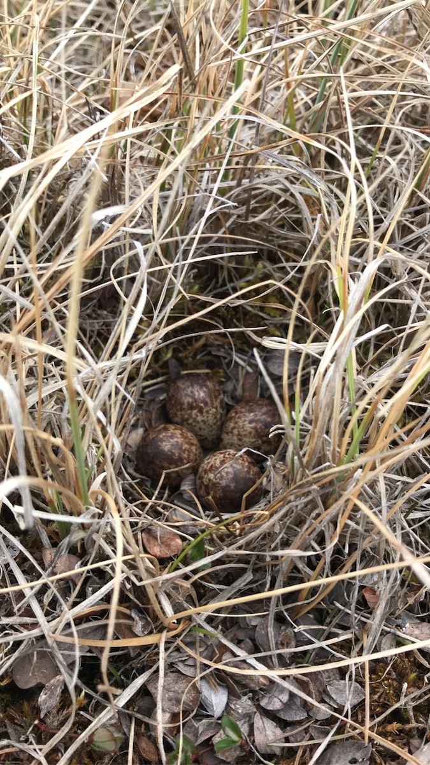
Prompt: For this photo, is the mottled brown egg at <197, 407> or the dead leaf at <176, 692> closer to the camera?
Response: dead leaf

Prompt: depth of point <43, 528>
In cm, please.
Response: 31.0

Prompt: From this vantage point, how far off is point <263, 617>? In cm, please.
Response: 31.3

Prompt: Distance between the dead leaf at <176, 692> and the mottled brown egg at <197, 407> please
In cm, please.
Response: 12.7

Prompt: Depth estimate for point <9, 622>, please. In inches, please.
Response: 11.7

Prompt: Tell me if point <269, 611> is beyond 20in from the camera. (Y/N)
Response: N.

